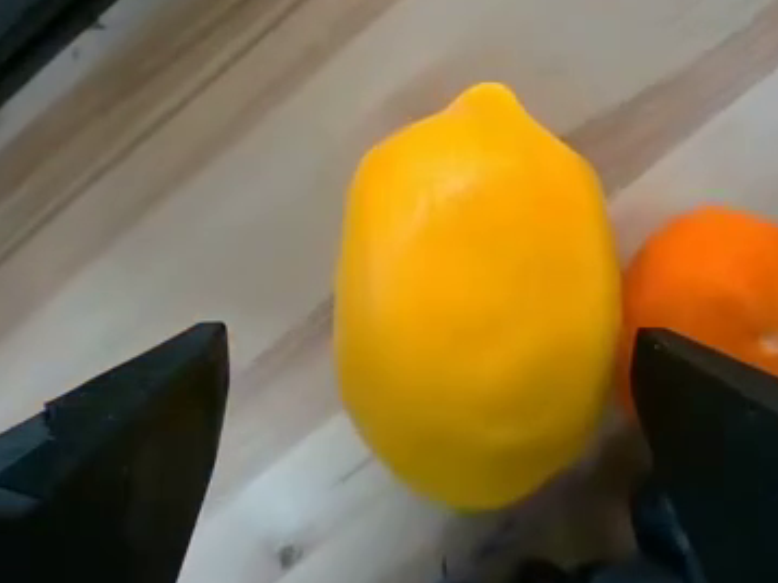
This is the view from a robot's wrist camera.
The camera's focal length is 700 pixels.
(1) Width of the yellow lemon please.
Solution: The width of the yellow lemon is 0.045 m.
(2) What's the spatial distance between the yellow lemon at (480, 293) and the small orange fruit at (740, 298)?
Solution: distance from the yellow lemon to the small orange fruit is roughly 0.047 m
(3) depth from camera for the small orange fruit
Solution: From the lens, the small orange fruit is about 0.116 m away.
